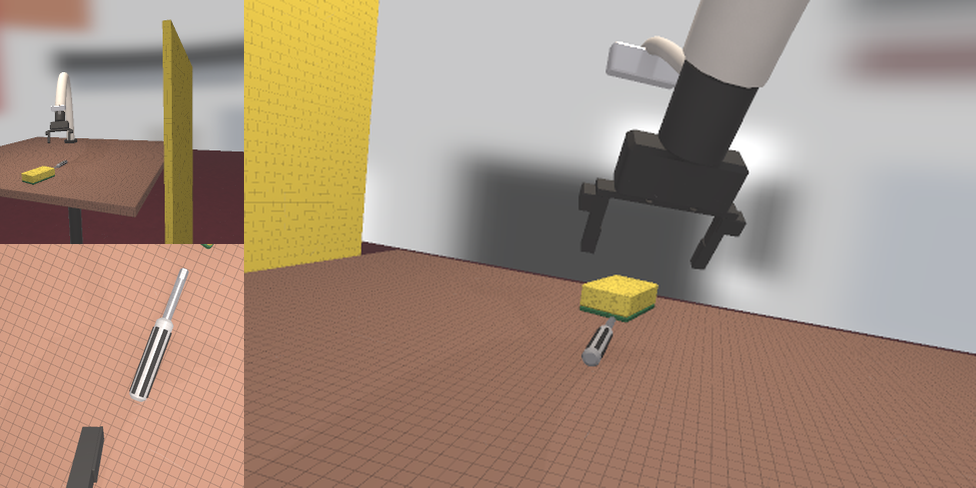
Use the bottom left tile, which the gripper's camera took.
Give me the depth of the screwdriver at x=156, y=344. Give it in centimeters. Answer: 22.7 centimeters.
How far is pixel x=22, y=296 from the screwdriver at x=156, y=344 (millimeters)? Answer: 139 millimeters.
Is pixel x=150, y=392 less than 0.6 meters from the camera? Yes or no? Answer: Yes.
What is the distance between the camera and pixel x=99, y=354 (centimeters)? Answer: 25.0 centimeters.
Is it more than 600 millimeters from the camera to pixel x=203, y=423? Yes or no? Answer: No.
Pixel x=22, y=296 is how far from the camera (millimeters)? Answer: 261 millimeters.
